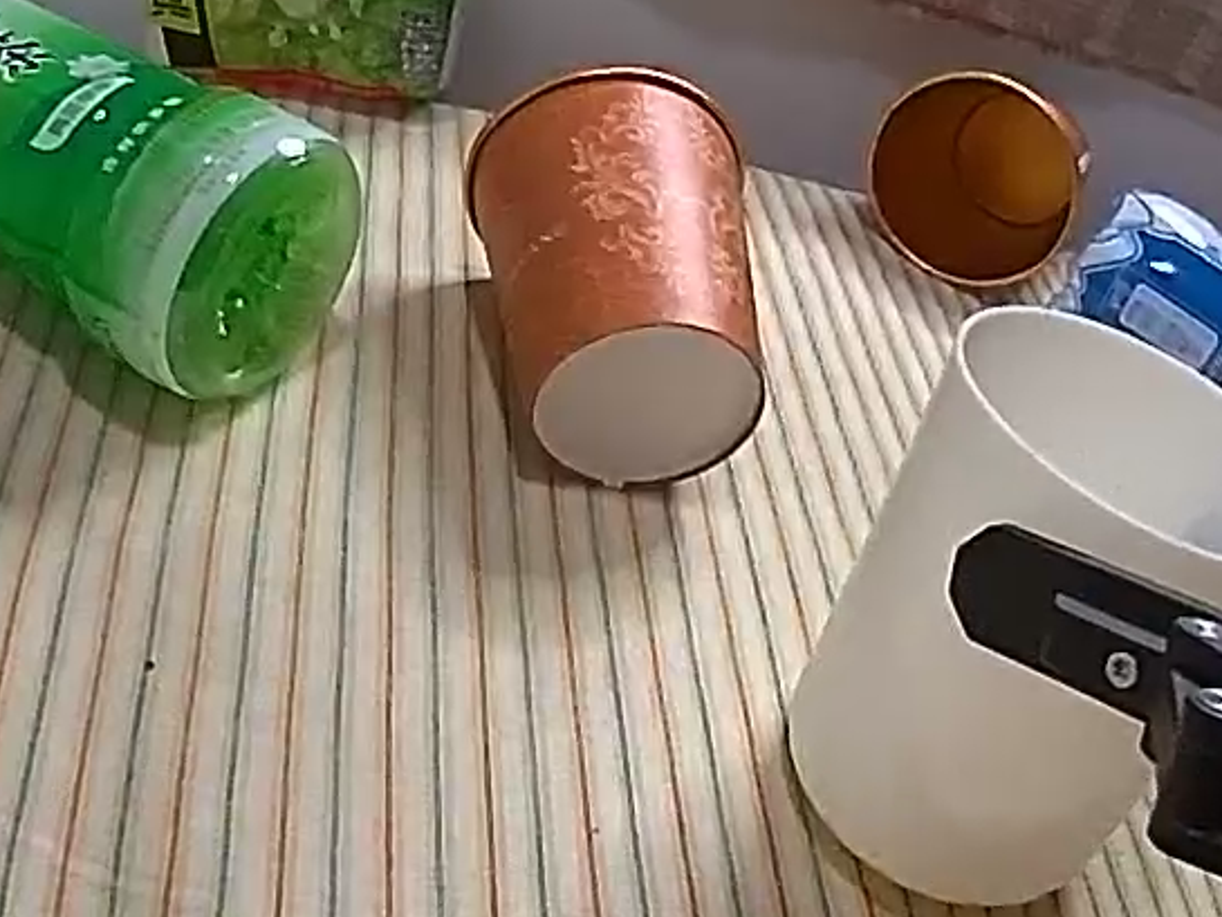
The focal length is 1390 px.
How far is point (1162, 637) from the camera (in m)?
0.172
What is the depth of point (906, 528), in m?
0.227
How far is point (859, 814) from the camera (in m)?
0.248
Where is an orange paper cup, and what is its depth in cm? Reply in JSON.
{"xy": [602, 176], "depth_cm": 29.7}
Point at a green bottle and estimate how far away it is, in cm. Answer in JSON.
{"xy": [191, 227], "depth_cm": 25.2}
